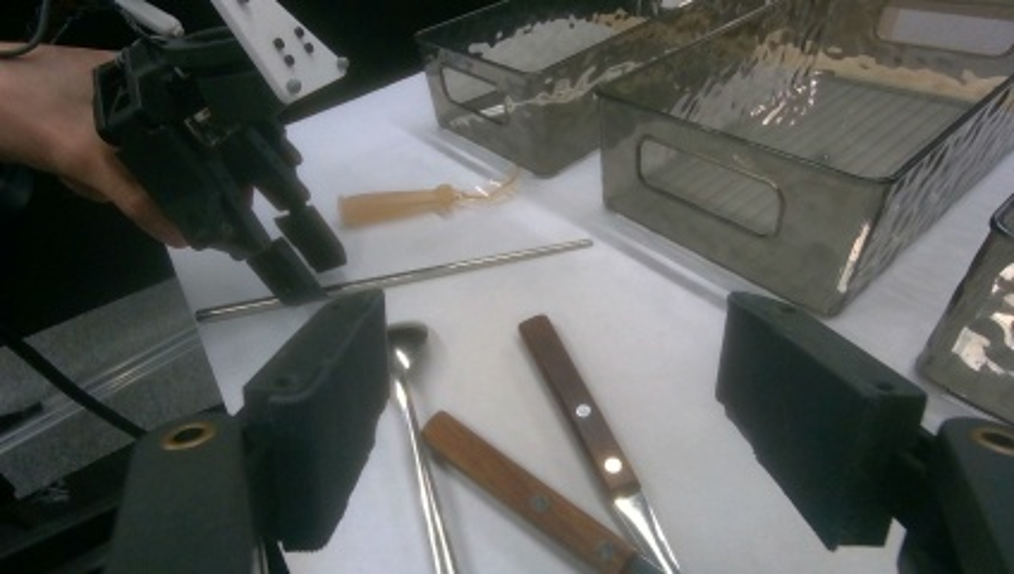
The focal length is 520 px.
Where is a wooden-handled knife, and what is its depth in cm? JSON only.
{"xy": [539, 505], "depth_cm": 18.8}
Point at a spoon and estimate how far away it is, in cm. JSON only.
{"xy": [407, 333], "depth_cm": 26.6}
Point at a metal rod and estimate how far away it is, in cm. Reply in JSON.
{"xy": [247, 307], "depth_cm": 31.1}
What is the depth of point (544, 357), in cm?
24.0
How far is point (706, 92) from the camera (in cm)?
35.1
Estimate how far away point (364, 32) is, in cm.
109.8
